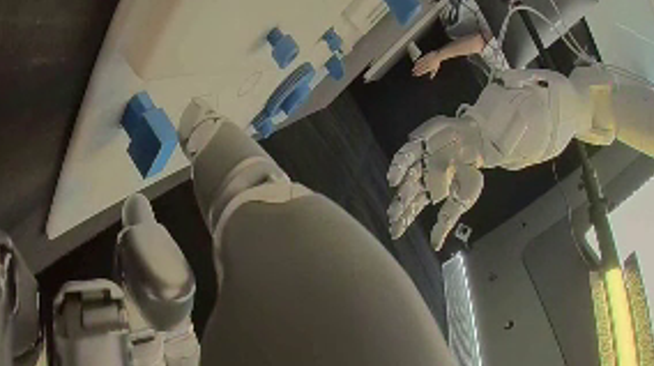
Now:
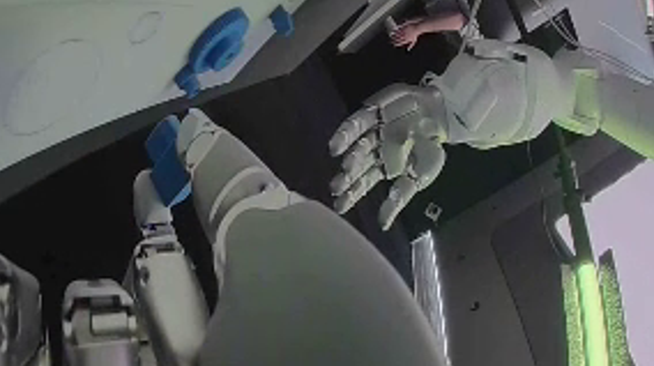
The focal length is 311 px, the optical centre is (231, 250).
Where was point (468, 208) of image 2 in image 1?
[498, 226]
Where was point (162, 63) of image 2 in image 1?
[250, 109]
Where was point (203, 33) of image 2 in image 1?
[282, 84]
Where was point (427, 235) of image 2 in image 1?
[457, 256]
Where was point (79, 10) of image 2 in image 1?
[220, 73]
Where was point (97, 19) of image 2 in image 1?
[226, 79]
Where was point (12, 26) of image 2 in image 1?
[181, 83]
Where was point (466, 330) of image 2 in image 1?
[500, 348]
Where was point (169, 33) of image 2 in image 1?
[261, 87]
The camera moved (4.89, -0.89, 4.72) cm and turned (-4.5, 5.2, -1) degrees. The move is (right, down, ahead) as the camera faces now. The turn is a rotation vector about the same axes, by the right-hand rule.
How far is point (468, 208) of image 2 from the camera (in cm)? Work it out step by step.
In image 1: (498, 226)
Lens distortion: too large to triangulate
Depth: about 247.9 cm
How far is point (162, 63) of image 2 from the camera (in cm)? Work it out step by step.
In image 1: (250, 109)
Lens distortion: too large to triangulate
Depth: about 22.7 cm
